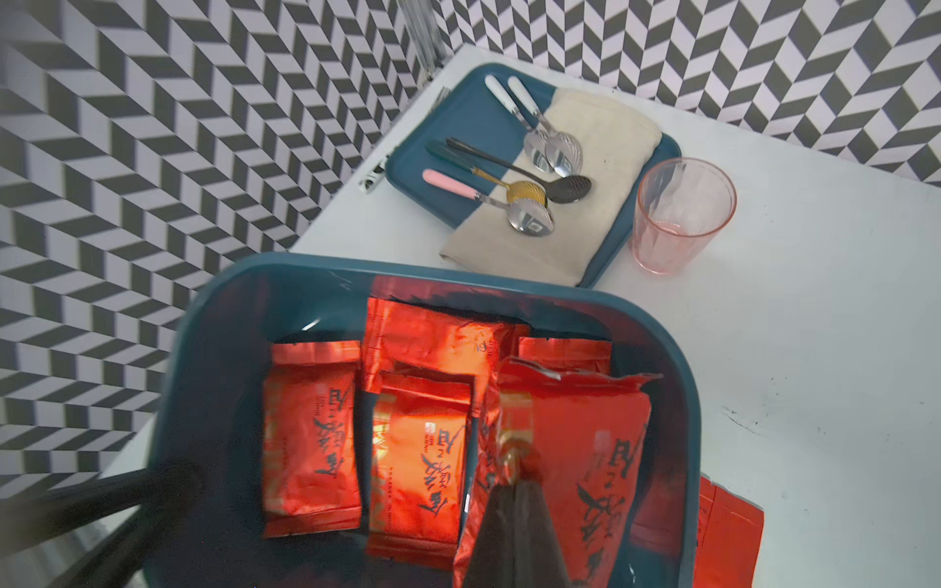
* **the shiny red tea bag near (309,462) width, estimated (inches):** 2.1
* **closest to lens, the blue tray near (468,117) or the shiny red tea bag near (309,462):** shiny red tea bag
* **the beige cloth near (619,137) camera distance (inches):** 14.5
